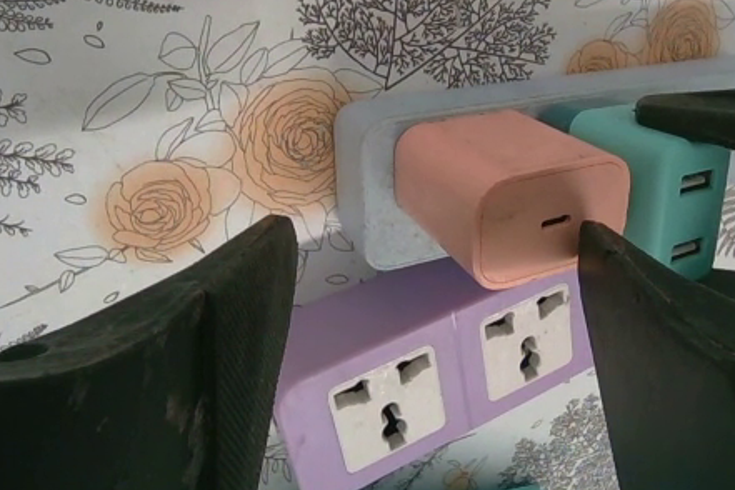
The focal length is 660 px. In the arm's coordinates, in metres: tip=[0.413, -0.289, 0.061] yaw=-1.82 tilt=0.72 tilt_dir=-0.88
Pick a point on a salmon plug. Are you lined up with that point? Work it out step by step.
Salmon plug: at (509, 195)
Spot straight below the gripper: (432, 231)
Error right in the picture ≈ 0.011 m
Error up in the picture ≈ 0.013 m
Picture right, in the arm's axes = (cos(yaw), sin(yaw)) = (cos(-1.82), sin(-1.82)) = (-0.247, -0.969)
Picture up, in the arm's axes = (-sin(yaw), cos(yaw)) = (0.969, -0.247)
Move = error right × picture right + error up × picture up = 0.011 × (-0.247, -0.969) + 0.013 × (0.969, -0.247) = (0.010, -0.014) m
Goal = tip + move = (0.413, -0.289) + (0.010, -0.014) = (0.423, -0.303) m
Length of the move = √(0.010² + (-0.014)²) = 0.017 m
Lined up (within 0.02 m)? 0.017 < 0.02, so yes
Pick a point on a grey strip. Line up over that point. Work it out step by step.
Grey strip: at (375, 199)
Spot straight below the gripper: (432, 231)
Error right in the picture ≈ -0.002 m
Error up in the picture ≈ -0.001 m
Picture right, in the arm's axes = (cos(yaw), sin(yaw)) = (cos(-1.82), sin(-1.82)) = (-0.247, -0.969)
Picture up, in the arm's axes = (-sin(yaw), cos(yaw)) = (0.969, -0.247)
Move = error right × picture right + error up × picture up = -0.002 × (-0.247, -0.969) + (-0.001) × (0.969, -0.247) = (0.000, 0.002) m
Goal = tip + move = (0.413, -0.289) + (0.000, 0.002) = (0.413, -0.287) m
Length of the move = √(0.000² + 0.002²) = 0.002 m
Lined up already (within 0.02 m)? 0.002 < 0.02, so yes
